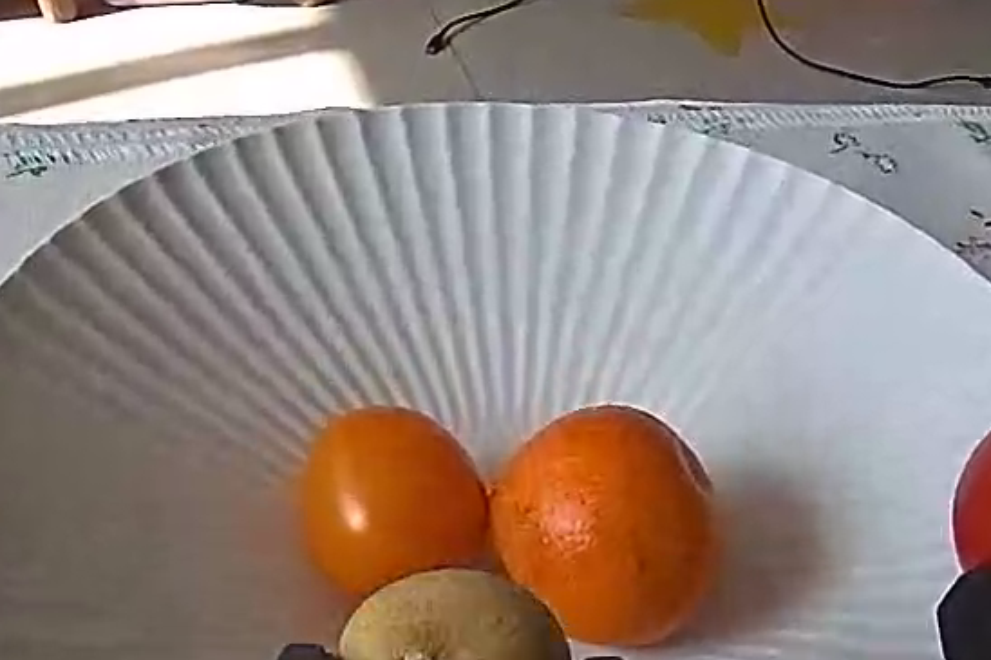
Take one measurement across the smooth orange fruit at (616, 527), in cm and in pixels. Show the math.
Actual span ~ 3.9 cm
Endpoints: (527, 441), (697, 606)
Apparent span = sqrt((697 - 527)**2 + (606 - 441)**2) = 237 px
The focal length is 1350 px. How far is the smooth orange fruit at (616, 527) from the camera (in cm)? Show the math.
Distance from the camera = focal length * actual span / apparent span = 1350 * 3.9 / 237 = 22.2 cm
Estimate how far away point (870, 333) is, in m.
0.265
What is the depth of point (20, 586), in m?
0.192
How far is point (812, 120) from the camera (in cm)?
40.9
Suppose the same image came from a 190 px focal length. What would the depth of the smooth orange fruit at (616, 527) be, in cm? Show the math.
Distance from the camera = focal length * actual span / apparent span = 190 * 3.9 / 237 = 3.1 cm
